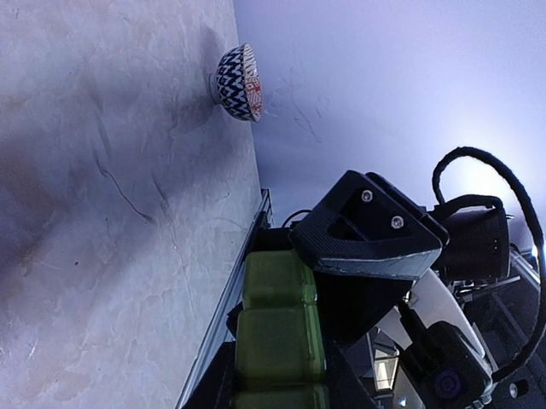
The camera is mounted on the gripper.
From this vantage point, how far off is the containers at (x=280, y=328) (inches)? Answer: About 3.1 inches.
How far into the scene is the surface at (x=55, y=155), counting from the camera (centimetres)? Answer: Looks like 12.8 centimetres.
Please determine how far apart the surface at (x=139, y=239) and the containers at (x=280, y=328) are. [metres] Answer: Looks like 0.163 metres.
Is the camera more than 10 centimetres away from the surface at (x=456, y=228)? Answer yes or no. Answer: Yes.
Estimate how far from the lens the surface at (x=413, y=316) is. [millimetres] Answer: 151 millimetres from the camera.
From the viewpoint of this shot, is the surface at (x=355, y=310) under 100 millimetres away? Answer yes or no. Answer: No.
